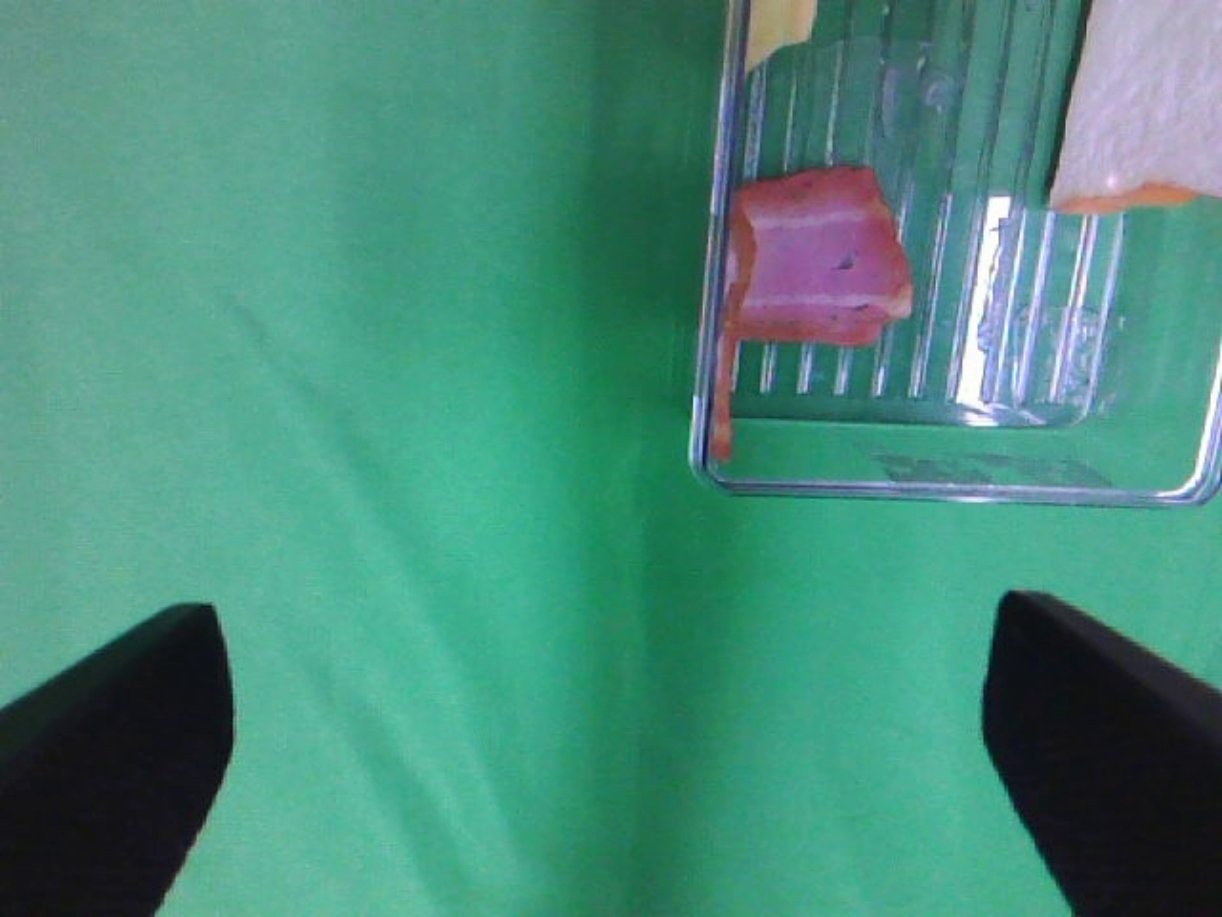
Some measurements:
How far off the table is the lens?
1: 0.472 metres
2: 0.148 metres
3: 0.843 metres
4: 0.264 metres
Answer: 4
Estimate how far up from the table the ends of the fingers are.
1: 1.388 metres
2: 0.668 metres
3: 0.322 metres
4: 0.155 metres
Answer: 4
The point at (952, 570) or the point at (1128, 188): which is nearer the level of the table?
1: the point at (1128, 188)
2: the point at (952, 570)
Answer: 2
